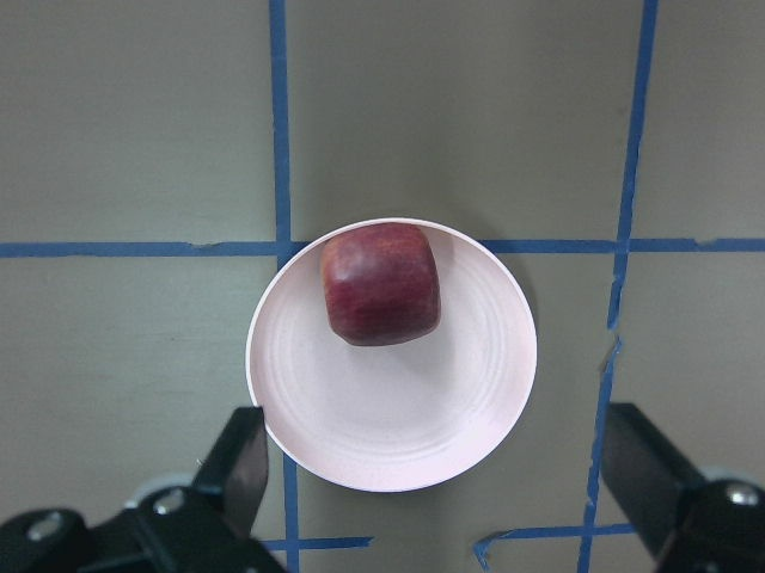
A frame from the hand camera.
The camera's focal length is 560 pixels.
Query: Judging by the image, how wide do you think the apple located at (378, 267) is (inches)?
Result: roughly 2.6 in
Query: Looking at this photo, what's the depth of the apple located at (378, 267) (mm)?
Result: roughly 315 mm
